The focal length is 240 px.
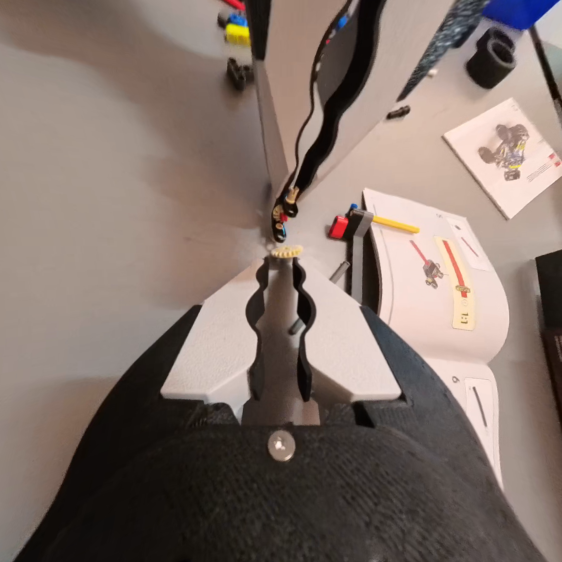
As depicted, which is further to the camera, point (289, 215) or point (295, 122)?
point (289, 215)

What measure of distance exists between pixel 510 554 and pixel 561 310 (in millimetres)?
243

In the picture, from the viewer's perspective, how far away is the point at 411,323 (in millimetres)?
152

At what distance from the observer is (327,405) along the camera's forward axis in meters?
0.072

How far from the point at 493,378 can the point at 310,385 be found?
179 mm

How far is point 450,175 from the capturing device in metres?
0.223

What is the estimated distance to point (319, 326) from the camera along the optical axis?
3.32 inches

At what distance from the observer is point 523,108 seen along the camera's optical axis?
283 millimetres

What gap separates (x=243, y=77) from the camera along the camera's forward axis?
7.12 inches

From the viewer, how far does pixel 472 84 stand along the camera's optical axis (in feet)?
0.885

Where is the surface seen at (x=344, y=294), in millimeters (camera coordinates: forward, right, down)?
(101, 27, 6)

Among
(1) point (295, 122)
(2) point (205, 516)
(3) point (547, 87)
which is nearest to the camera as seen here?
(2) point (205, 516)

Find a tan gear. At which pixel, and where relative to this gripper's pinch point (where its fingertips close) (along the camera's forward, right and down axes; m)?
[287, 251], offset (-0.002, 0.004, -0.004)

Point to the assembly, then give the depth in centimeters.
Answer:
(282,212), 14.2 centimeters

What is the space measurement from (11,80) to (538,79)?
1.803ft

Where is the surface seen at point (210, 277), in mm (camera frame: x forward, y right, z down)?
(145, -43, -2)

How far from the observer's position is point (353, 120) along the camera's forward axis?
4.10 inches

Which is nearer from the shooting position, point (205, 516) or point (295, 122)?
point (205, 516)

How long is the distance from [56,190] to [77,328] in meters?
0.081
